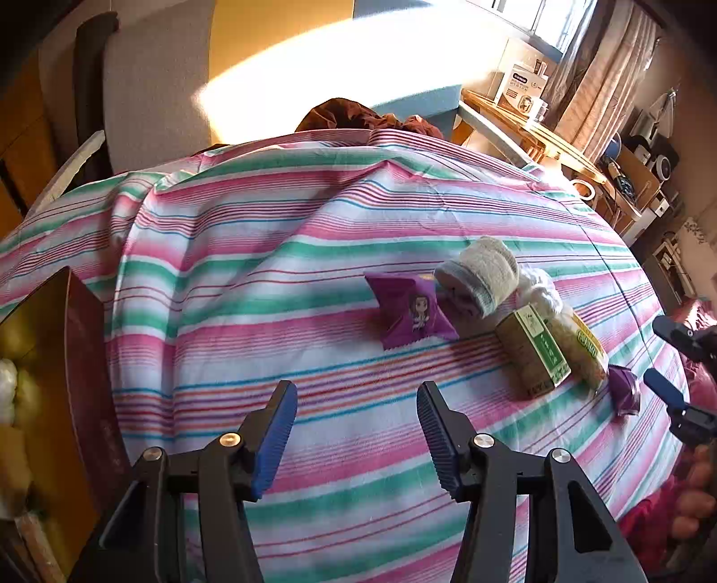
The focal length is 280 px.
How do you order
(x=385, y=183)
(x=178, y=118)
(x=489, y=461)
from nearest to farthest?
(x=489, y=461) → (x=385, y=183) → (x=178, y=118)

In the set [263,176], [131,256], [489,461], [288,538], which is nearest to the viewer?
[489,461]

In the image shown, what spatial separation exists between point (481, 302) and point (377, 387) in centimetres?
9.9

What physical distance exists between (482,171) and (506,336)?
0.316 metres

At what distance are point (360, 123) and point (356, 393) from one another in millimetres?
484

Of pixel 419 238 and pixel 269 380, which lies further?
pixel 419 238

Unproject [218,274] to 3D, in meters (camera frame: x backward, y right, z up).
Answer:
(-0.193, -0.107, 0.030)

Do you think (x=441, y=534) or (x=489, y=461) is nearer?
(x=489, y=461)

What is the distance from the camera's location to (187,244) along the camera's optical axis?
0.219 m

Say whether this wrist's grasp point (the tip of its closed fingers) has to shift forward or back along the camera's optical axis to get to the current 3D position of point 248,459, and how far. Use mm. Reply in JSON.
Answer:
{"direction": "back", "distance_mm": 67}

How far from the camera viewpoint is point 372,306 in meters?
0.206

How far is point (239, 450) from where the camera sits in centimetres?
6.5

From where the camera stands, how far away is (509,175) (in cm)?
41.5

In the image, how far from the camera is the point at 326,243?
226 mm

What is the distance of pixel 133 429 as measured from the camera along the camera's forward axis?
0.124 m

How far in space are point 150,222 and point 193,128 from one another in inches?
24.40

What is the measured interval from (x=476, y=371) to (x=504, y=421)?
4.6cm

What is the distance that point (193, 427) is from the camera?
0.134 metres

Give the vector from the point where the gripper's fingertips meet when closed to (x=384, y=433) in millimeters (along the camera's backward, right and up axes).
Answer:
(-29, 18, -40)

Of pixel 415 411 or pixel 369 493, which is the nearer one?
pixel 369 493

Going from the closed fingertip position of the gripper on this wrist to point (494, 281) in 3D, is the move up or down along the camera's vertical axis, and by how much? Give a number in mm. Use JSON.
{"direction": "up", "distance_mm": 59}

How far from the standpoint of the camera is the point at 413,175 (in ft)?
1.004

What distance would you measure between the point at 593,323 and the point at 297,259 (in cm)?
34.4

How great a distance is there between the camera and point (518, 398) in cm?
18.6

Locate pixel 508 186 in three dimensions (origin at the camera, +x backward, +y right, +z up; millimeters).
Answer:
(-416, 283, 236)

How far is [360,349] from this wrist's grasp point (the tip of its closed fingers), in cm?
5.7

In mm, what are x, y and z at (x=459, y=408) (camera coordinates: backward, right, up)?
(-176, 72, -67)
